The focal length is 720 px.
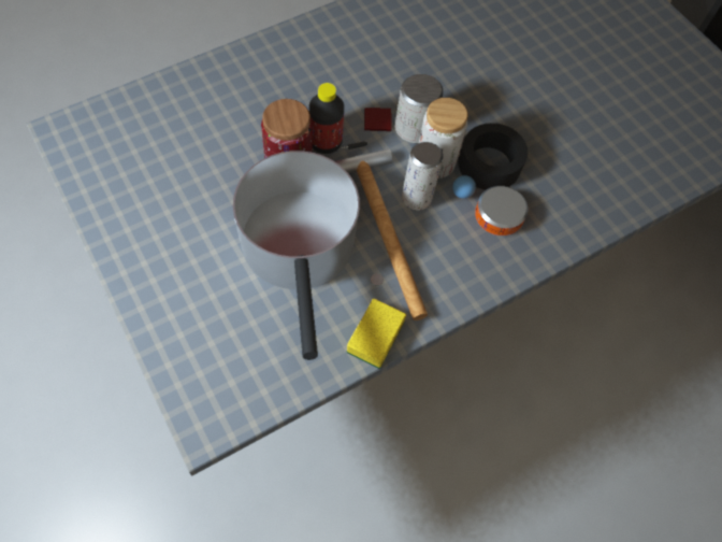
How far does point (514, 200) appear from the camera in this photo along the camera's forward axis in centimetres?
125.4

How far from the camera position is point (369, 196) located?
125.8cm

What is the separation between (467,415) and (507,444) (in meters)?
0.112

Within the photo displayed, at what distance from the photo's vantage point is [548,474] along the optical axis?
169.6cm

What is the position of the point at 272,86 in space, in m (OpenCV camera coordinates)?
(-0.171, -0.356, 1.386)

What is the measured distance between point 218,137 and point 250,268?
0.283 m

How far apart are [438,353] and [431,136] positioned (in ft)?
2.460

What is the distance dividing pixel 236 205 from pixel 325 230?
6.62 inches

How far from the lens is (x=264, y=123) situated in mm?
1169

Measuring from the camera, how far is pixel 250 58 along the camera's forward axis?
141.6cm

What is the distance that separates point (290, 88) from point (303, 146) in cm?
24.0

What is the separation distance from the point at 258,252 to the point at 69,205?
15.22 inches

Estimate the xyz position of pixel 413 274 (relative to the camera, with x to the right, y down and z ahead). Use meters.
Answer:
(0.087, 0.006, 1.216)

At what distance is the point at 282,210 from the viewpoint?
125.4 cm

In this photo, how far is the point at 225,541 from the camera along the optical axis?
158.1 cm

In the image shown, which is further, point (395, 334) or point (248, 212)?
point (248, 212)

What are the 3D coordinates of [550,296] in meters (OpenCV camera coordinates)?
(0.493, 0.066, 1.910)

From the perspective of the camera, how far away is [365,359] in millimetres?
1128

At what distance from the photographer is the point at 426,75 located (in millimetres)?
1274
